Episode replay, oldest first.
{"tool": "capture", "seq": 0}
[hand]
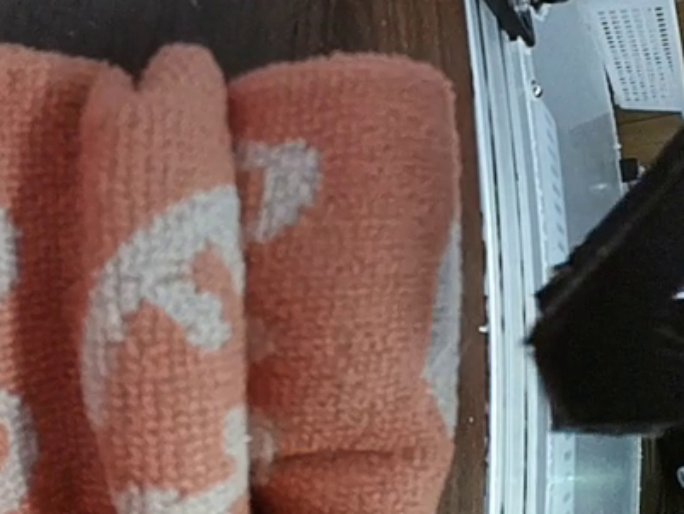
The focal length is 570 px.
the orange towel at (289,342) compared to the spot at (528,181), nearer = The orange towel at (289,342).
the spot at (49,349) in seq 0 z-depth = 2.5 inches.
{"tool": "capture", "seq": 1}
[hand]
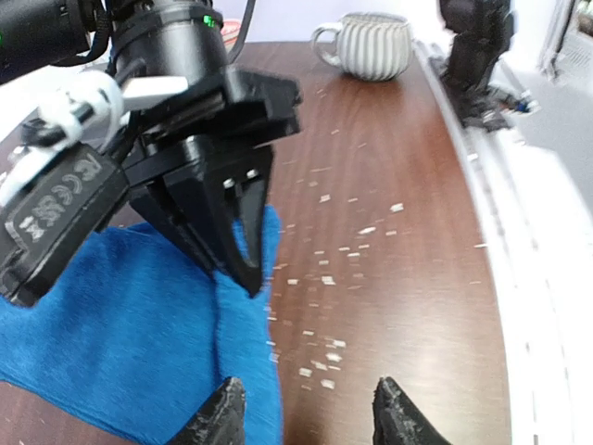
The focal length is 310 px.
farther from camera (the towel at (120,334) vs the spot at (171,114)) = The towel at (120,334).
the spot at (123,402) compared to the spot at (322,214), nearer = The spot at (123,402).
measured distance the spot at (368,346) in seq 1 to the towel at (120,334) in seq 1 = 5.6 inches.
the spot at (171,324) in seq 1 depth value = 6.3 inches.
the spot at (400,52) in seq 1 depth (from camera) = 12.6 inches.
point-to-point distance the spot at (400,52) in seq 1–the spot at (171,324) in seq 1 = 14.3 inches.
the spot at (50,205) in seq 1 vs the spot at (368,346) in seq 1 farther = The spot at (368,346) in seq 1.
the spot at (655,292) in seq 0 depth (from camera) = 2.5 inches.
